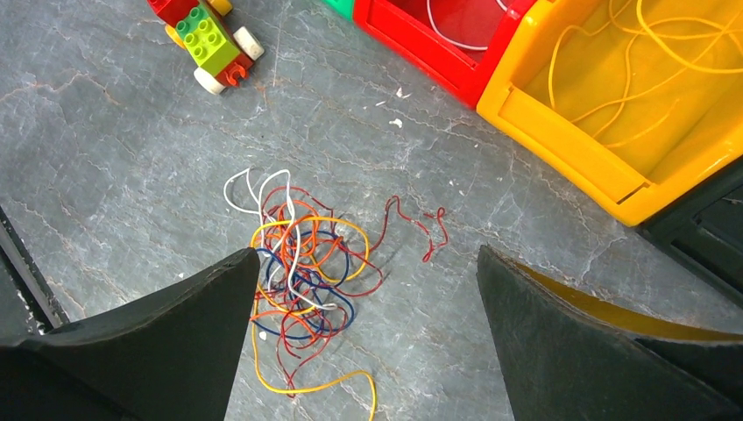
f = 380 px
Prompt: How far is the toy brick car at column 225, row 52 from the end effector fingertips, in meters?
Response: 0.248 meters

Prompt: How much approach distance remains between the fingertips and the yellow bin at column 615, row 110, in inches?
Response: 5.2 inches

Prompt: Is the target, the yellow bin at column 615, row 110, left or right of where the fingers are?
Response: right

